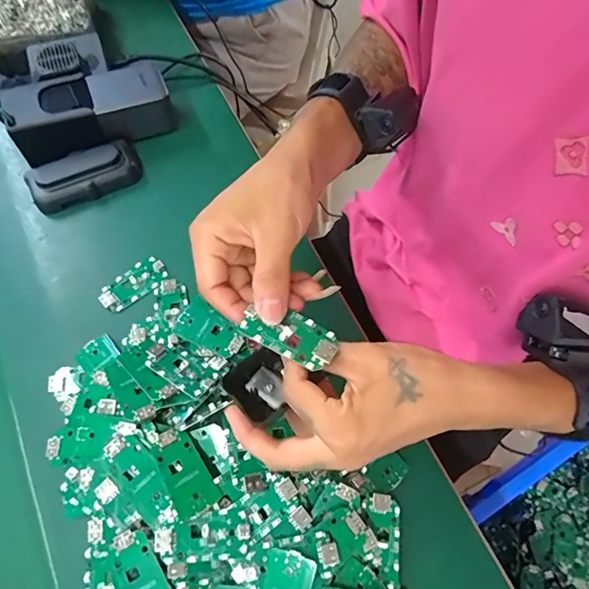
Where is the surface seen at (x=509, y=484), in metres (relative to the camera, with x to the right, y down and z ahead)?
(0.278, 0.246, 0.570)

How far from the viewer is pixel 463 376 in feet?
0.826

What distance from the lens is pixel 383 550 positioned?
1.062 feet

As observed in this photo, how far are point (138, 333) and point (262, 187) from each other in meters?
0.184

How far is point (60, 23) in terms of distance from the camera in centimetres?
50.4

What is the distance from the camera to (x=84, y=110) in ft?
1.406

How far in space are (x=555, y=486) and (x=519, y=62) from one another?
63.7 centimetres

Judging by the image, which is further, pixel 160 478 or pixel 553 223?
pixel 160 478

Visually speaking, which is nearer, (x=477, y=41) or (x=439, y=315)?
(x=477, y=41)

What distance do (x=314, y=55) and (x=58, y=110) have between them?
601 mm

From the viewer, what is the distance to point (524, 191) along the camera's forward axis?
27.9 centimetres

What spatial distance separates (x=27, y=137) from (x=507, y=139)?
41.8 cm

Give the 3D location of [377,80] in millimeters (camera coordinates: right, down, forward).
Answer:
(71, -182, 374)

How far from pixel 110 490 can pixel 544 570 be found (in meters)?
0.622

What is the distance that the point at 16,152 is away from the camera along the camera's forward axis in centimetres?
47.5

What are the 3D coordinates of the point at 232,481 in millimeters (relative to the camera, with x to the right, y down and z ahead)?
(-45, 135, 319)

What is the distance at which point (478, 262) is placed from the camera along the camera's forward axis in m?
0.365

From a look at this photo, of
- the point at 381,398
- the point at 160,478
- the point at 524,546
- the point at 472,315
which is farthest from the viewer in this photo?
the point at 524,546

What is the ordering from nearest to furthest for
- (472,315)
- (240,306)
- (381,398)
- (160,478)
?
(381,398), (240,306), (160,478), (472,315)

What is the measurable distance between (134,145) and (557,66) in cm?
39.8

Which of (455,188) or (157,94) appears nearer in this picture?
(455,188)

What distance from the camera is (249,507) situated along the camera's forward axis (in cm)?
31.8

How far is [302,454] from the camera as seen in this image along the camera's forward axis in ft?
0.867
